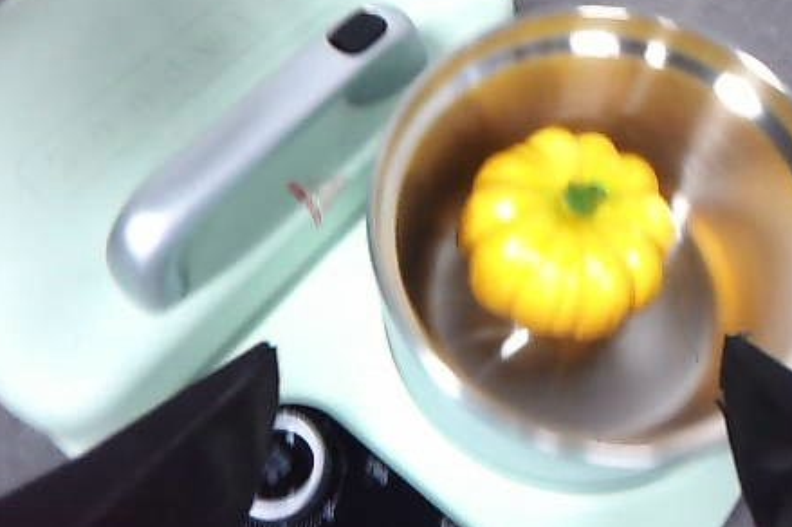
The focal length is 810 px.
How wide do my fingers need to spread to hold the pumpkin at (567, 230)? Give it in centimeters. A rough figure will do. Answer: approx. 8 centimeters
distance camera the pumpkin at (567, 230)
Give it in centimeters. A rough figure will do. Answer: approx. 29 centimeters
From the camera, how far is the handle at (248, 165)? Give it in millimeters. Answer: approx. 275 millimeters
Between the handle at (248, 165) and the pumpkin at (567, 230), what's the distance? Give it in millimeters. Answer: approx. 113 millimeters
